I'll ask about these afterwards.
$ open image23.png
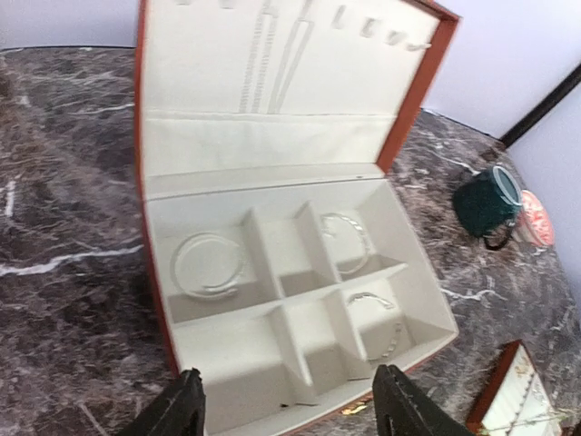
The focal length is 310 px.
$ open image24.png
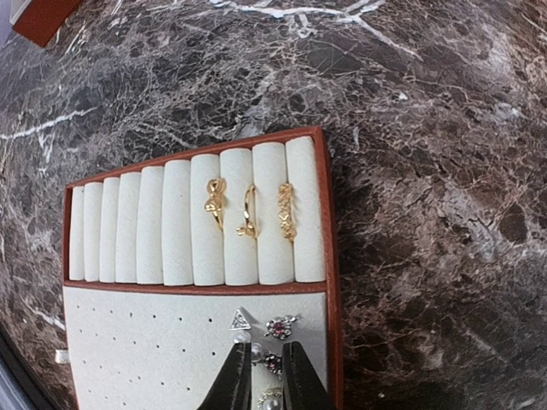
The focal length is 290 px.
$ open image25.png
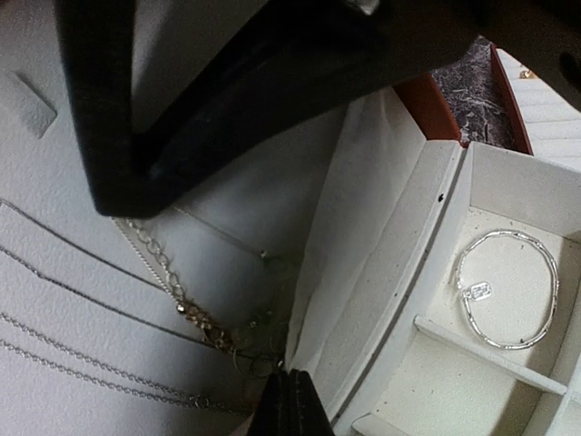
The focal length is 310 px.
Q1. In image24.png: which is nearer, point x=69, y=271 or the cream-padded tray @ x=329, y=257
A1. cream-padded tray @ x=329, y=257

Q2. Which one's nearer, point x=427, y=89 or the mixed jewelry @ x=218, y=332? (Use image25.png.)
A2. mixed jewelry @ x=218, y=332

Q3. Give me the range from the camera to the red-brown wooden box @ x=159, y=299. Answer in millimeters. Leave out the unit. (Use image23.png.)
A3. 181

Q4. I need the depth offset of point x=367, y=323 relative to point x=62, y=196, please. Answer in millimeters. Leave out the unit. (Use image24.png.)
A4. -77

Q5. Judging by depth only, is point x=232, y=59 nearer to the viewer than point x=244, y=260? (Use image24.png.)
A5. No

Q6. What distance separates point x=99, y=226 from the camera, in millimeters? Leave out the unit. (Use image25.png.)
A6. 64

